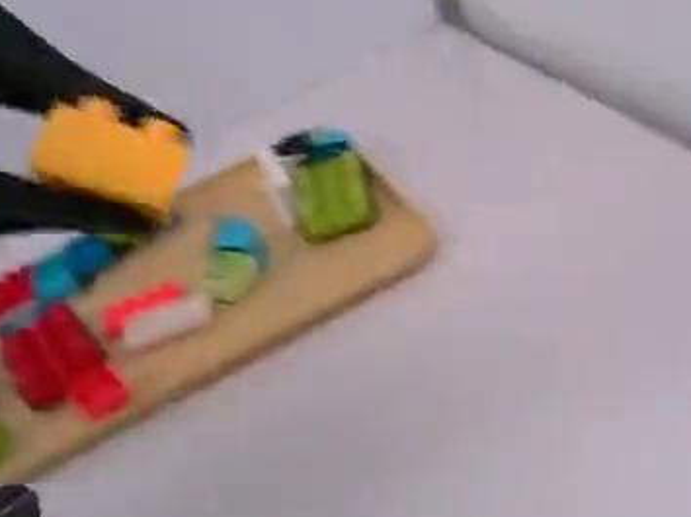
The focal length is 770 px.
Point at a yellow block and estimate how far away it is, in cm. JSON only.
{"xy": [86, 151], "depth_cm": 17.4}
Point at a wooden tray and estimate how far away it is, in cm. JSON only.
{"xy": [313, 281], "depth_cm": 56.2}
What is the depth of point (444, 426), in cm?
42.6
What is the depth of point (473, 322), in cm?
48.4
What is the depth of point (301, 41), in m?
0.831
